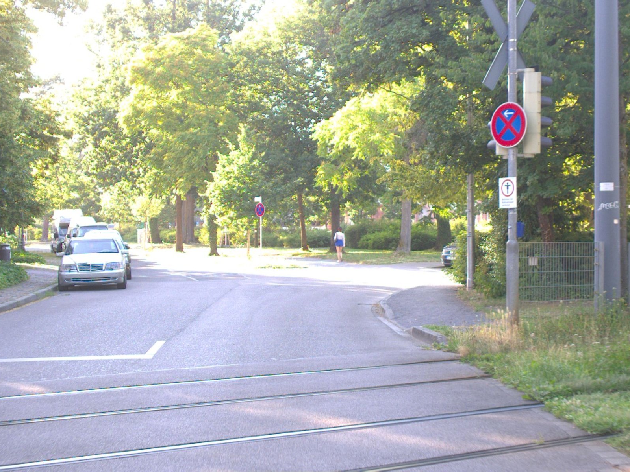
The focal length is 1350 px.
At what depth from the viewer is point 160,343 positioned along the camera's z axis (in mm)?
17365

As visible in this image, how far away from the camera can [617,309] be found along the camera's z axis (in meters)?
18.9

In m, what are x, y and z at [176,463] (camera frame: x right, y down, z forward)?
(-0.86, 1.42, 8.47)

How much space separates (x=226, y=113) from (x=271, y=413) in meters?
65.9

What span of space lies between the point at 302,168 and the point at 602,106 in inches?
2093

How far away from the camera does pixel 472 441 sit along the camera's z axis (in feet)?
31.0

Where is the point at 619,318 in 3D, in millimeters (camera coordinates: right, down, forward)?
(4225, 1135, 18758)

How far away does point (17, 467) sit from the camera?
8.42 metres

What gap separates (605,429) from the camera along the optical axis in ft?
31.8

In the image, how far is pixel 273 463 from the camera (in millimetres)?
8586

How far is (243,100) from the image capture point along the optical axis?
77.2m

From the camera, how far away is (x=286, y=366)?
47.3 ft

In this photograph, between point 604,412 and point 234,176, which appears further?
point 234,176

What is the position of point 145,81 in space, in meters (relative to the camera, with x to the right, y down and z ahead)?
(-9.65, -8.78, 76.85)

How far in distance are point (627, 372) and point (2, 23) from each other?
78.3 feet

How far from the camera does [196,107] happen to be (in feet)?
257

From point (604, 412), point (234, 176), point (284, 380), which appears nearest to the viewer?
point (604, 412)

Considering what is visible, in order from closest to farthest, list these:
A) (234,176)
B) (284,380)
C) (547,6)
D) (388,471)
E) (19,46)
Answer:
(388,471)
(284,380)
(547,6)
(19,46)
(234,176)

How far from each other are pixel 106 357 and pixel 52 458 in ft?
22.4

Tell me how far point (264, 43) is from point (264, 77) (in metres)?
2.85

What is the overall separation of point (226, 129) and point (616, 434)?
223ft

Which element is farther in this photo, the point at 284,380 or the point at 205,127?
the point at 205,127

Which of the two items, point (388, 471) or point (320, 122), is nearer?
point (388, 471)
